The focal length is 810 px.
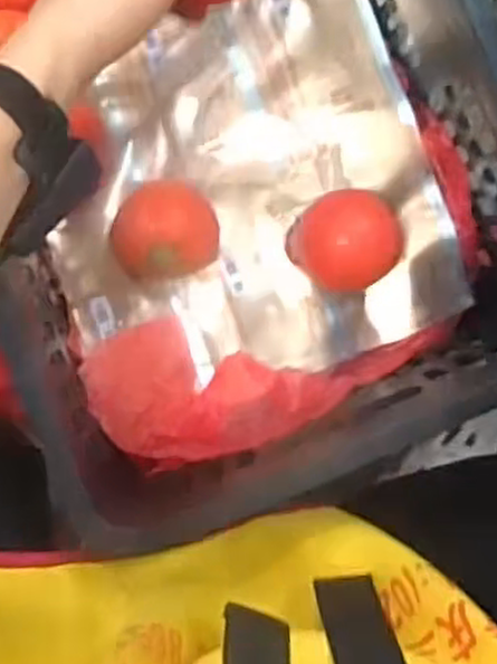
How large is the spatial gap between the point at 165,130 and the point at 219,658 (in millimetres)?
353

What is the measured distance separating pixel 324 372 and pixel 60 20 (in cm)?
32.3

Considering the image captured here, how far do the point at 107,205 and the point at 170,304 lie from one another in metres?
0.089

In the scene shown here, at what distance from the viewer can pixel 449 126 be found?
0.566 metres

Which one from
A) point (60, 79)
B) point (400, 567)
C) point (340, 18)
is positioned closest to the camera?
point (60, 79)

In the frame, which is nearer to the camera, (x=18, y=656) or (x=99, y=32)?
(x=99, y=32)

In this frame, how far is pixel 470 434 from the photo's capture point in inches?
27.26

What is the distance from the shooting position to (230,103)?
59.5 centimetres

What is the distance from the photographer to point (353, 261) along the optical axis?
567 millimetres

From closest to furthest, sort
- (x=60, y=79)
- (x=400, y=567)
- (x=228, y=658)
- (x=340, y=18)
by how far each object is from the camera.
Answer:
(x=60, y=79)
(x=228, y=658)
(x=400, y=567)
(x=340, y=18)

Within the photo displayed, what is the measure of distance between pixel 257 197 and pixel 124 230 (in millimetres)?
108

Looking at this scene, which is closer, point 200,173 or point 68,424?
point 68,424

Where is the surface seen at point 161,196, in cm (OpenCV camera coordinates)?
(-5.9, -9.2, 53.6)

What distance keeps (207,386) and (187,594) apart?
152 mm

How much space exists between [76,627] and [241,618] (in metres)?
0.100

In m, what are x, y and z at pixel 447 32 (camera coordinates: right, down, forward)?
(0.126, -0.190, 0.504)

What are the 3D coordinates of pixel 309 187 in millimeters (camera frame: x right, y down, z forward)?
(46, -110, 606)

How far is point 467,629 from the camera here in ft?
1.375

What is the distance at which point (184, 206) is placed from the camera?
1.757 ft

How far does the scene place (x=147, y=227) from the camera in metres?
0.545

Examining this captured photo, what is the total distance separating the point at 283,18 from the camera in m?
0.588

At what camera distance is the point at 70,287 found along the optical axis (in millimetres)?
591

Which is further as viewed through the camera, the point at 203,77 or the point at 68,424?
the point at 203,77
